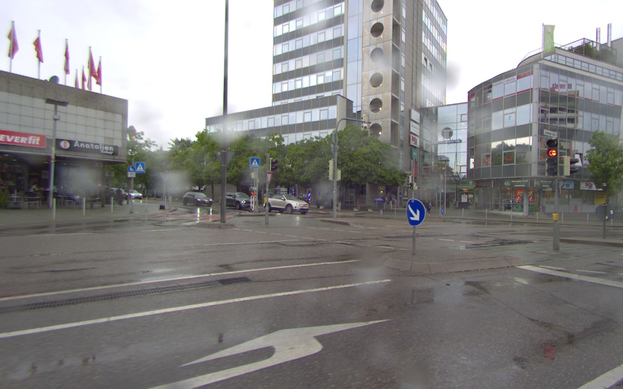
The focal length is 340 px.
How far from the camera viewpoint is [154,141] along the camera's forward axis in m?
35.4

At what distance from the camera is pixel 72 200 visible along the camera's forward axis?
22.8 metres

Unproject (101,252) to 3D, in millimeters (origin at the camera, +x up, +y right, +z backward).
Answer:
(-1244, -4683, -7586)

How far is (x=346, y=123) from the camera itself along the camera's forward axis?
44.8 m

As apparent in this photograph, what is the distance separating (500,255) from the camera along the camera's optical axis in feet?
25.9

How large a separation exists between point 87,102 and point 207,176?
30.0m

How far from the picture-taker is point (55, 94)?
22610 mm

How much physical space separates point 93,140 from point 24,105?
4191mm

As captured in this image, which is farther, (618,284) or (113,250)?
(113,250)

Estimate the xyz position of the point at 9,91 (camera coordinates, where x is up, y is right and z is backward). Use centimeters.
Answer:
(605, -1836, -2071)

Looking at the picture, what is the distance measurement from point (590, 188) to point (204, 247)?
54.0m

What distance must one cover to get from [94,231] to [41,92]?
17.1 metres

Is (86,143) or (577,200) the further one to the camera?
(577,200)

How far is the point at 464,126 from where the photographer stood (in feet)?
175

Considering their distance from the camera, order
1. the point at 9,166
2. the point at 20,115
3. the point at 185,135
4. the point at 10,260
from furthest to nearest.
1. the point at 185,135
2. the point at 9,166
3. the point at 20,115
4. the point at 10,260

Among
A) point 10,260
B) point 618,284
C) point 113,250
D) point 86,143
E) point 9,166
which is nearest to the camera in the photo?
point 618,284

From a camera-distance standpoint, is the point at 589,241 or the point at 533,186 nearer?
the point at 589,241

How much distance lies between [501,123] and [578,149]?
9.78m

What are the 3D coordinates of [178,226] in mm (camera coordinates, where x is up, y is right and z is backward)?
(-1158, -5060, -12931)

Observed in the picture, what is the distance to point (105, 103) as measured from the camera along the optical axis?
984 inches

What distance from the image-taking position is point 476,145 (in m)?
54.3

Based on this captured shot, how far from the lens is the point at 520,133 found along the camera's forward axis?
1515 inches

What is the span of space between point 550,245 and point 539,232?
4495 millimetres
